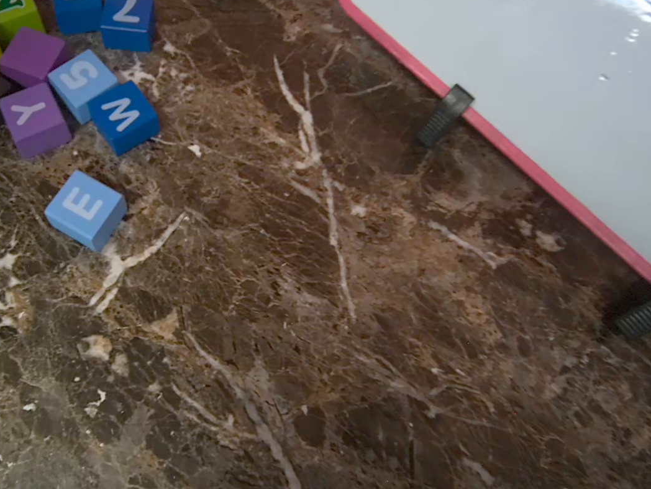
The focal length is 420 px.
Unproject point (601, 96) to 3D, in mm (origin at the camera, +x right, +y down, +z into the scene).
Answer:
(126, -64, 254)

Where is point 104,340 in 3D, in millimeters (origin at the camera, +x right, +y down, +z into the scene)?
(-110, 44, 186)

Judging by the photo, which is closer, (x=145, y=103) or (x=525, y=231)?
(x=145, y=103)

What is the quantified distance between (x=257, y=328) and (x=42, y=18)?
0.24 m

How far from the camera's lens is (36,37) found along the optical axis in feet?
0.75

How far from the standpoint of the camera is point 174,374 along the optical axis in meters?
0.19

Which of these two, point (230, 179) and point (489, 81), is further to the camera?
point (489, 81)

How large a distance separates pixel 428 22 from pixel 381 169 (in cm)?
7.7

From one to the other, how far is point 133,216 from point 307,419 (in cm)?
13.7

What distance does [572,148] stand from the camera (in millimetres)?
262

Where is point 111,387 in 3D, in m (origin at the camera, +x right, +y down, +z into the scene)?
(-0.102, 0.064, 0.178)

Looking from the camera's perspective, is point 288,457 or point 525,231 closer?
point 288,457

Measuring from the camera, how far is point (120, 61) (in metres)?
0.26

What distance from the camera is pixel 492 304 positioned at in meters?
0.26

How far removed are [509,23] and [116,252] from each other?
232 millimetres

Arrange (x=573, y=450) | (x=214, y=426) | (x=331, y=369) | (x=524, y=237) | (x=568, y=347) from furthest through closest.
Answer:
(x=524, y=237), (x=568, y=347), (x=573, y=450), (x=331, y=369), (x=214, y=426)

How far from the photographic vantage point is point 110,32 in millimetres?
249

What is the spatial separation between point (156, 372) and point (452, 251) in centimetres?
17.6

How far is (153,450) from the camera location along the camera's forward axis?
173mm

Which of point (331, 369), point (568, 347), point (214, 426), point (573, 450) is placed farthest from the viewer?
point (568, 347)

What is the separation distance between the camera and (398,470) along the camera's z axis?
20.5 centimetres

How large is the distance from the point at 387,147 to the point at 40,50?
0.22 metres

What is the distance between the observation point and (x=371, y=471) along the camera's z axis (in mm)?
200
